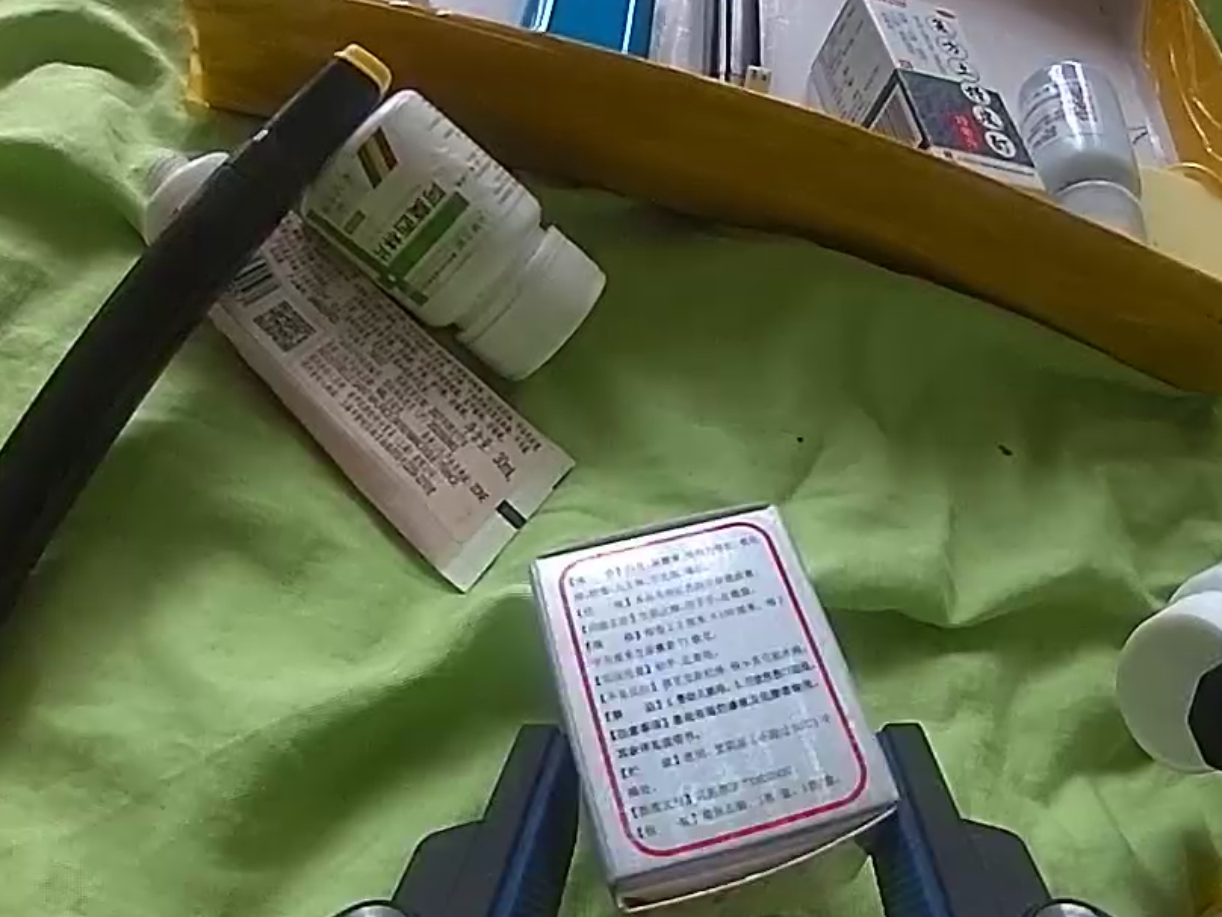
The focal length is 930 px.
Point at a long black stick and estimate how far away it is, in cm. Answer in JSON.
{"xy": [115, 412], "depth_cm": 12.5}
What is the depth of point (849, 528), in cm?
18.2
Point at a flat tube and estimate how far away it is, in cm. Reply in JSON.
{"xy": [395, 397], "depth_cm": 15.9}
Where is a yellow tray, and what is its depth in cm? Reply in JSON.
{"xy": [750, 162], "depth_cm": 19.5}
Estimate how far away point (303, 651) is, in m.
0.132
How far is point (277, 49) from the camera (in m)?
0.168
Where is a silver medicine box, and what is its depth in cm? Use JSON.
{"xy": [708, 714], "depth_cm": 10.4}
